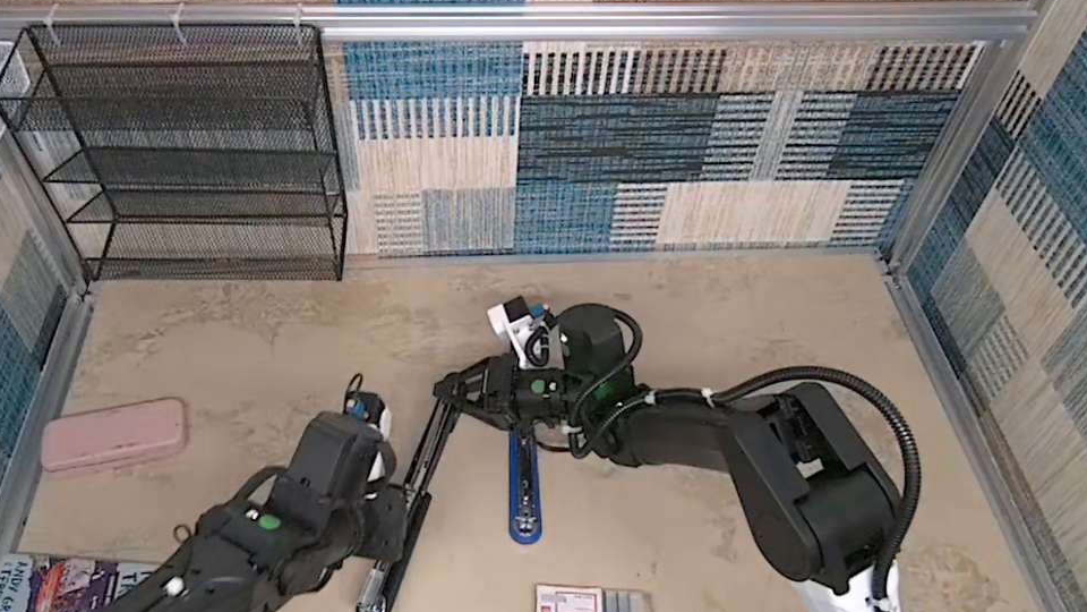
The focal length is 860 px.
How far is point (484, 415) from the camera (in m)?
0.936
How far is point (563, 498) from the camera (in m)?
0.999
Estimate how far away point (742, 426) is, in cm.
64.0
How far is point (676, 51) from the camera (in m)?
1.049
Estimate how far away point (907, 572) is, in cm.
94.2
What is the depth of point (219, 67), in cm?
103.0
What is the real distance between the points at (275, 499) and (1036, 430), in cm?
88.5
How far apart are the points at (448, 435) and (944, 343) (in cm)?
72.9
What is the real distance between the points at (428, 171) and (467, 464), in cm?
40.8
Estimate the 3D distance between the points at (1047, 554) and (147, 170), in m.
1.201
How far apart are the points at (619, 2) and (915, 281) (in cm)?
63.6
